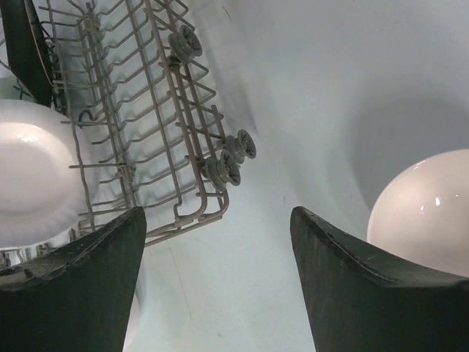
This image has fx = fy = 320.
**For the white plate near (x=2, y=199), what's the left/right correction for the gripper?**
For the white plate near (x=2, y=199): 23.2cm left.

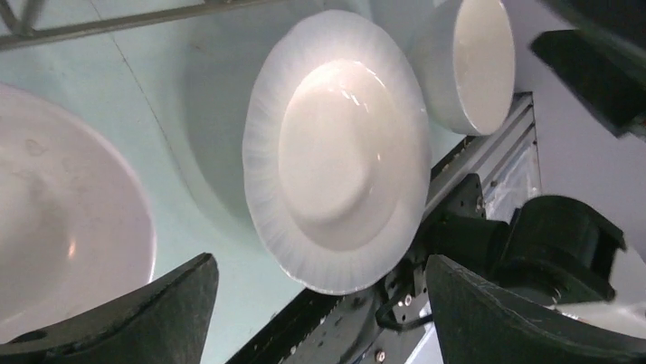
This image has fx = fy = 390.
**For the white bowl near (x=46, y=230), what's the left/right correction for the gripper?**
For the white bowl near (x=46, y=230): 11.4cm left.

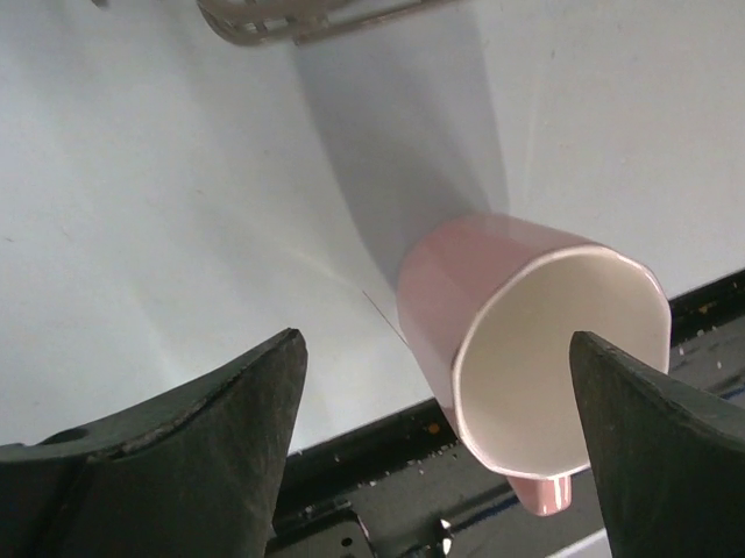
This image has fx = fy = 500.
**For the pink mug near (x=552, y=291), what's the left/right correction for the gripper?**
For the pink mug near (x=552, y=291): 5.0cm right.

